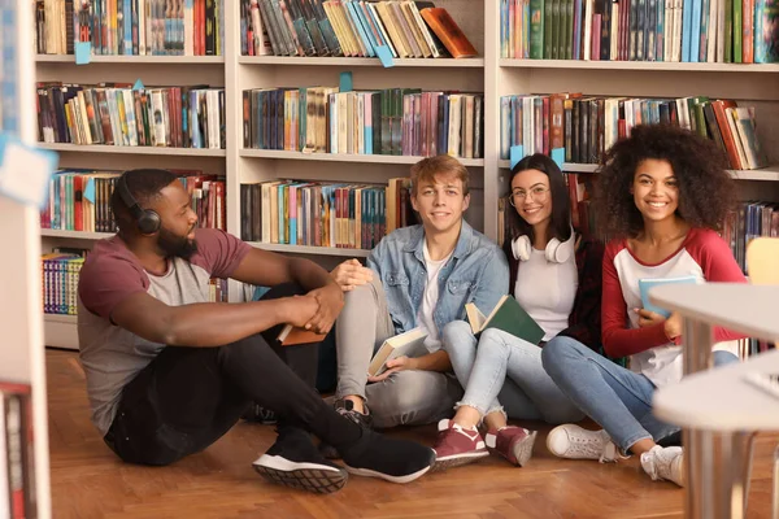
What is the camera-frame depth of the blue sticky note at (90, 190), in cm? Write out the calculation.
Opposite edges: (89, 177), (89, 202)
Actual size parallel to the image plane ≈ 10.0 cm
Apparent size = 202 − 177 = 25 px
Focal length ≈ 1210 px
Distance from the camera = focal length × actual size / apparent size = 1210 × 10.0 / 25 = 484.0 cm
